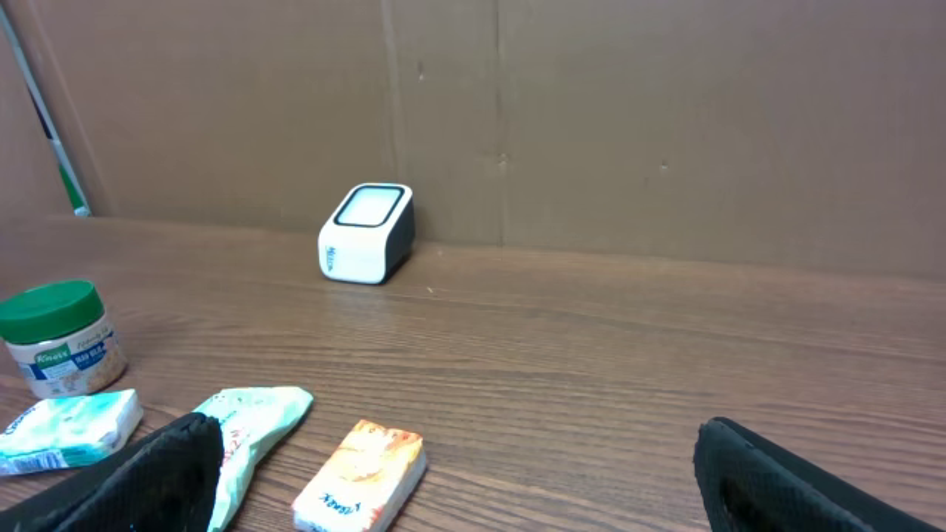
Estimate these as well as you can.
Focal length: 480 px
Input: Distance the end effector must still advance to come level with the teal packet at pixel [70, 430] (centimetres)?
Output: 17.8 centimetres
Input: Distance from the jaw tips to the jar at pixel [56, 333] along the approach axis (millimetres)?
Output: 241 millimetres
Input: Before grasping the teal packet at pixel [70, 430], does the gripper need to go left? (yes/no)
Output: yes
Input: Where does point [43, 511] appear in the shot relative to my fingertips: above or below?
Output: below
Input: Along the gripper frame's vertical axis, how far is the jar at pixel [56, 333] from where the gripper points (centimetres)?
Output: down 13.2 centimetres
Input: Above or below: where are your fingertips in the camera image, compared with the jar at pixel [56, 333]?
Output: below
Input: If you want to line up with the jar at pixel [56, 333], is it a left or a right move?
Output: left
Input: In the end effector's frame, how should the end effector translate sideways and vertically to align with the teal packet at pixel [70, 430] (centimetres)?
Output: left 27.8 centimetres, down 17.1 centimetres
